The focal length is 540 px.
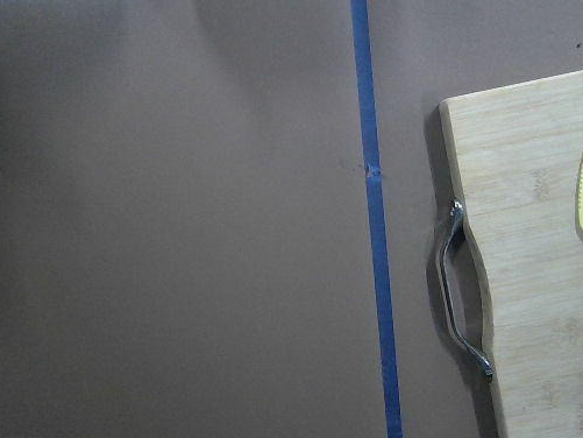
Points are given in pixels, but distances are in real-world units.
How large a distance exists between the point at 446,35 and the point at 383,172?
0.307ft

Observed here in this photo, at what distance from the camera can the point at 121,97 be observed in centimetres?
33.6

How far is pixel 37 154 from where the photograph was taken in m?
0.339

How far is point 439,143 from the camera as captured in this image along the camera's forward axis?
1.103 ft

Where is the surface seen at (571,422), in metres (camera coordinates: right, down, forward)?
(0.175, 0.126, 0.333)

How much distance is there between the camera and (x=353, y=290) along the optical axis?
34.4cm

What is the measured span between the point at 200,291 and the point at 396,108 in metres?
0.168

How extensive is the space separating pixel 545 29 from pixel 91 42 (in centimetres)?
28.1

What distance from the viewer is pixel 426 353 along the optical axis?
346mm

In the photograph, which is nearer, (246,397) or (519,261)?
(519,261)

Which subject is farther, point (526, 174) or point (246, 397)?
point (246, 397)

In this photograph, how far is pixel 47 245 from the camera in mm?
343

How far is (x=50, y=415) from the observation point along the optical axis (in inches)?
13.81

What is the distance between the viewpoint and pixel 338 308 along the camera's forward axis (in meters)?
0.345

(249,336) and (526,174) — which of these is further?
(249,336)

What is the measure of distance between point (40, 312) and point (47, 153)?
0.100m

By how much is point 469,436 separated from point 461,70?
23.4 cm

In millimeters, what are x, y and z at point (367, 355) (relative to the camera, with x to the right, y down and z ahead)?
(48, 87, 347)

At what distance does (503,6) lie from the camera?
32.9cm

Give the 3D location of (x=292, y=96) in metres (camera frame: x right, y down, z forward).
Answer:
(0.001, -0.076, 0.335)

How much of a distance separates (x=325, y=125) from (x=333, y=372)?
15.7 cm
